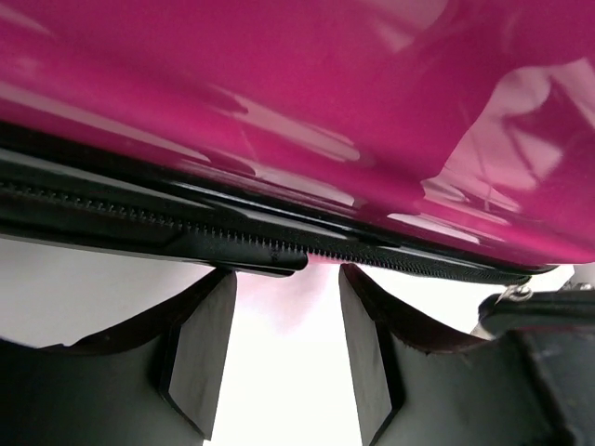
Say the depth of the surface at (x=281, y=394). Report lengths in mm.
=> 204 mm from the camera.
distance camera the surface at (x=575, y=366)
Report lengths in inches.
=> The surface at (x=575, y=366) sits about 1.3 in away.
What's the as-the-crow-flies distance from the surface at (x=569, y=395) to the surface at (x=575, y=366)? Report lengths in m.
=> My estimate is 0.003 m.
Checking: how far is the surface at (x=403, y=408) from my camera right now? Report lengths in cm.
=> Approximately 6.6 cm.
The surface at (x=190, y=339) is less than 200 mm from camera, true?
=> Yep.
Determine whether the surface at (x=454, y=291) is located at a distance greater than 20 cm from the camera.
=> Yep.
